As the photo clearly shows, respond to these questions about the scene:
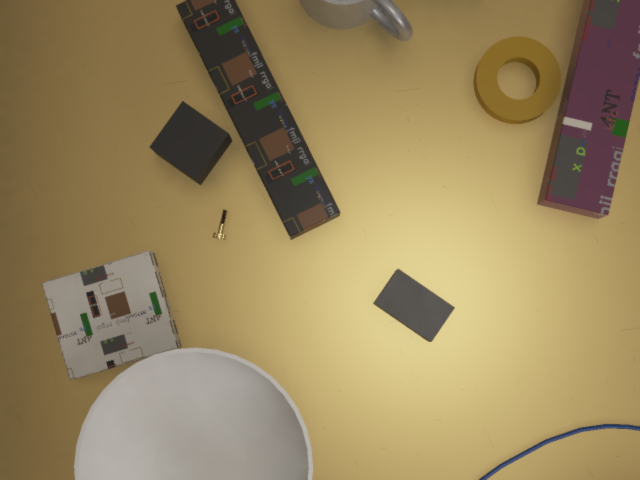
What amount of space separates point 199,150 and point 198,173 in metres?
0.017

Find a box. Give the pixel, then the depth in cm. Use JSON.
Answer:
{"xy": [111, 314], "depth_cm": 100.4}

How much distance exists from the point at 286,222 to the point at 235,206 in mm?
58

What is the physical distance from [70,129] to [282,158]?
0.555ft

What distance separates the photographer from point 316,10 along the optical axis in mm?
1008

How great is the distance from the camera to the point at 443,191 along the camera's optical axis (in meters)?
1.039

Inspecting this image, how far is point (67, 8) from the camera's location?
3.437ft

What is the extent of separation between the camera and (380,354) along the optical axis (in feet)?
3.384

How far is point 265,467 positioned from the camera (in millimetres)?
1018

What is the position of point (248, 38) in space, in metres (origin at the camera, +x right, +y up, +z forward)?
(-0.052, 0.148, 1.006)

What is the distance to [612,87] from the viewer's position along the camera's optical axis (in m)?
1.006

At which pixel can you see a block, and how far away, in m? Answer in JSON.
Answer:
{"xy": [414, 305], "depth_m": 1.000}

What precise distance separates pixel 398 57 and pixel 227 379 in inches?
10.86

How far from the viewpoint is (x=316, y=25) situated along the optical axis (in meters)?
1.047

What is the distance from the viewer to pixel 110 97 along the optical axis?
1.043m

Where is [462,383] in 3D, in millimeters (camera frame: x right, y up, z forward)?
(107, -108, 1030)
